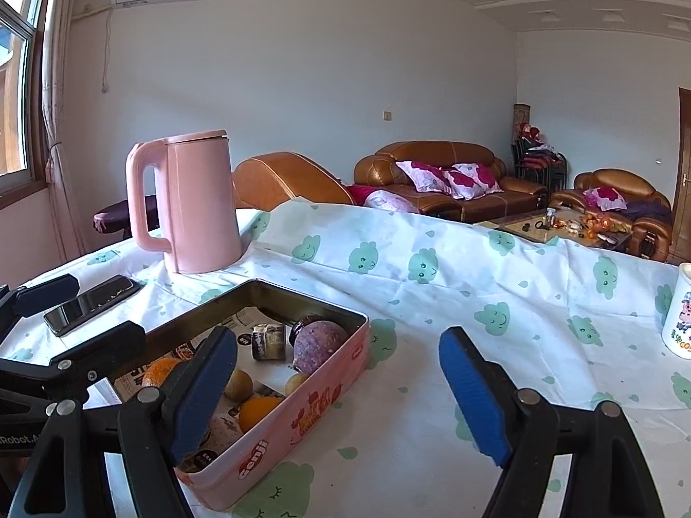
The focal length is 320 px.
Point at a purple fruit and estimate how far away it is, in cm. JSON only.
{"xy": [320, 340], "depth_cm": 23.6}
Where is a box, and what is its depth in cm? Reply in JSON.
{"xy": [282, 425], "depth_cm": 17.4}
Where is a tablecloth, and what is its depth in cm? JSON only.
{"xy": [487, 303], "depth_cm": 36.0}
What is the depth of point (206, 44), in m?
1.92
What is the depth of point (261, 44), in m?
2.13
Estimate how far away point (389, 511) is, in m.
0.14
